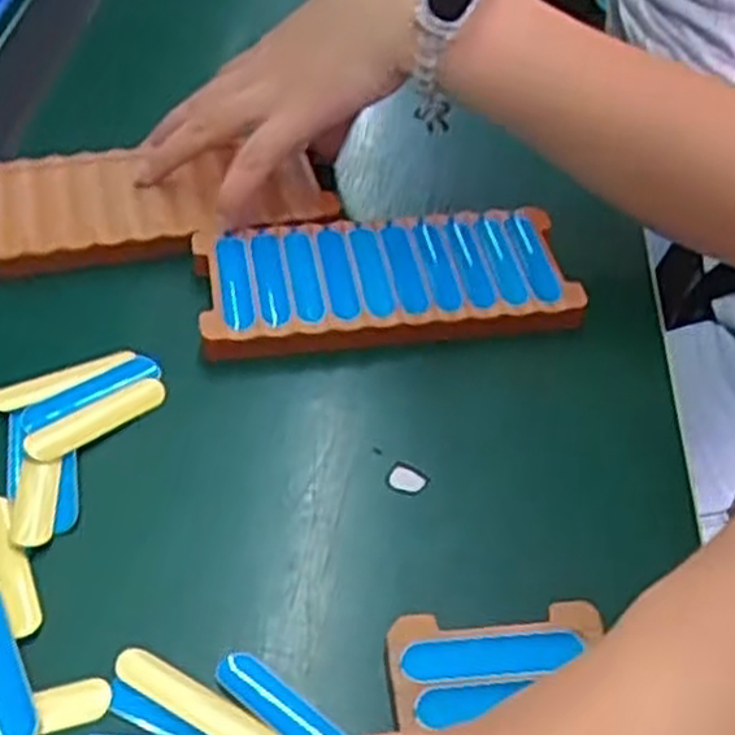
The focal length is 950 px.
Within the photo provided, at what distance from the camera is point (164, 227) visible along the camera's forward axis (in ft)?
1.50

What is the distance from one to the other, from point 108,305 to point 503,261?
183 millimetres

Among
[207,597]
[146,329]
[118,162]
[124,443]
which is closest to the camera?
[207,597]

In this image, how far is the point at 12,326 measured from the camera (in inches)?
16.72

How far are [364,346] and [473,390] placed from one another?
53 millimetres

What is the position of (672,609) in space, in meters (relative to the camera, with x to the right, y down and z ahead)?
(0.086, 0.068, 0.265)

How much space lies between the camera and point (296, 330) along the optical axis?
1.371 feet

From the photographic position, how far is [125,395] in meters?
0.40

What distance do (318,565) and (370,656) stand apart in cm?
4.3

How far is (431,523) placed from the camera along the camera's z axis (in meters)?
0.37

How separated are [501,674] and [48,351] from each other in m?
0.24

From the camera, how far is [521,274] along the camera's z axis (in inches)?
17.30

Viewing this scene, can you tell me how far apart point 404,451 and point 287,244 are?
12.6 centimetres

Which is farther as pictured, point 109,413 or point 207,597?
point 109,413

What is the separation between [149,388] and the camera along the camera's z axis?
1.321 ft

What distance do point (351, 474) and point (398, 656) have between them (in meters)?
0.09

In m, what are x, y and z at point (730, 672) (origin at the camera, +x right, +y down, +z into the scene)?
(0.093, 0.079, 0.243)

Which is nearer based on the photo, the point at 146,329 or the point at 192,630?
the point at 192,630

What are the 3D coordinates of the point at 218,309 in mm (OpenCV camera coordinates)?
(-66, -25, 419)

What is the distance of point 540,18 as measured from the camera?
417 millimetres

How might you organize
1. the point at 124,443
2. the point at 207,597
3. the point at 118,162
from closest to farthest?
the point at 207,597
the point at 124,443
the point at 118,162

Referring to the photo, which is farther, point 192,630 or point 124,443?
point 124,443

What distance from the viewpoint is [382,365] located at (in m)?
0.42
